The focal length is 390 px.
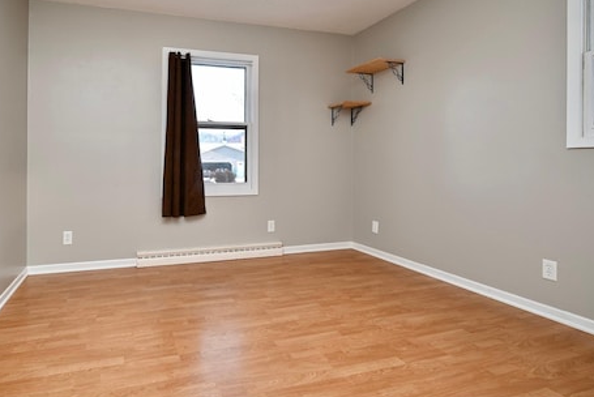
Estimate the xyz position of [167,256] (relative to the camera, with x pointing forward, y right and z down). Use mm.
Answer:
(3771, -1281, 572)

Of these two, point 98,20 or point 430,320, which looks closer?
point 430,320

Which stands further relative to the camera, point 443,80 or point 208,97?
point 208,97

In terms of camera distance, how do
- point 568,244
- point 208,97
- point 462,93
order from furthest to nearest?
point 208,97 → point 462,93 → point 568,244

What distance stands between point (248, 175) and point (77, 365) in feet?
8.64

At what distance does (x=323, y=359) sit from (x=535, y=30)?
8.14ft

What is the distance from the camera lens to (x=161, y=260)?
3.75 meters

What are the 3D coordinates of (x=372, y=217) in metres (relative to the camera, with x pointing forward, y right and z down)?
(4.36, 0.81, 0.21)

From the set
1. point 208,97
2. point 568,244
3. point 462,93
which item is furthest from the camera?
point 208,97

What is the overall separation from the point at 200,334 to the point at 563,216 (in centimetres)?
234

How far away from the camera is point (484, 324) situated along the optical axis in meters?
2.52

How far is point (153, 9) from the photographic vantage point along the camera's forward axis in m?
3.62

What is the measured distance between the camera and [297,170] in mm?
4394

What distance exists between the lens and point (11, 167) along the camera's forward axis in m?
2.81

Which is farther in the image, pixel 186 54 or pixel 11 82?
pixel 186 54

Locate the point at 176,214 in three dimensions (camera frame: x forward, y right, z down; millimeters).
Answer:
(3791, -1198, 161)

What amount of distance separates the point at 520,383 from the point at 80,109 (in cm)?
381

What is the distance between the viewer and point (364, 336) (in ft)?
7.55

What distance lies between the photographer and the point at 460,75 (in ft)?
10.7

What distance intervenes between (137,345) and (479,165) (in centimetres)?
271

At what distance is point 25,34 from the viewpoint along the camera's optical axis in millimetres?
3187

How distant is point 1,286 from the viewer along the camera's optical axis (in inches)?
102

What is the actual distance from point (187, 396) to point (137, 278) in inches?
75.7
